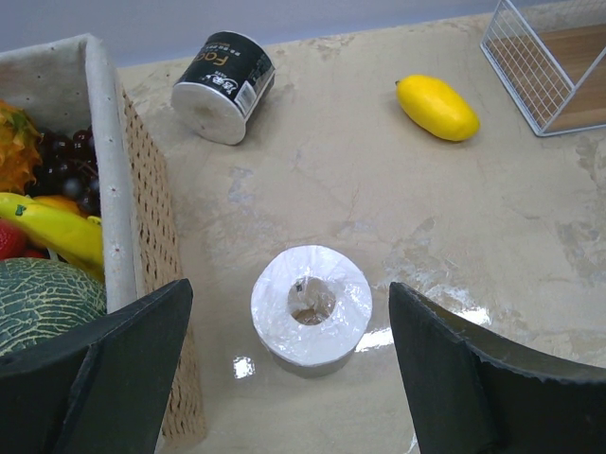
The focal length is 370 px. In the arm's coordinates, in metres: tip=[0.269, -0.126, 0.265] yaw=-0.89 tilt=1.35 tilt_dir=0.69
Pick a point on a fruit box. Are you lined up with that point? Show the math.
Fruit box: pixel (105, 142)
Spot straight below the gripper: (302, 357)
Gap right in the image ~ -0.147 m
Gap up in the image ~ 0.144 m
Image right, in the arm's axes = (cos(yaw), sin(yaw)) = (cos(-0.89), sin(-0.89)) = (0.629, -0.777)
Image up, in the arm's axes = (-sin(yaw), cos(yaw)) = (0.777, 0.629)
Move = gap right * image right + gap up * image up = -0.147 * (0.629, -0.777) + 0.144 * (0.777, 0.629) = (0.019, 0.205) m
Target = tip + move = (0.269, -0.126) + (0.019, 0.205) = (0.288, 0.079) m
Length of the move = sqrt(0.019**2 + 0.205**2) = 0.206 m
Lined up (within 0.02 m)? 0.206 >= 0.02, so no
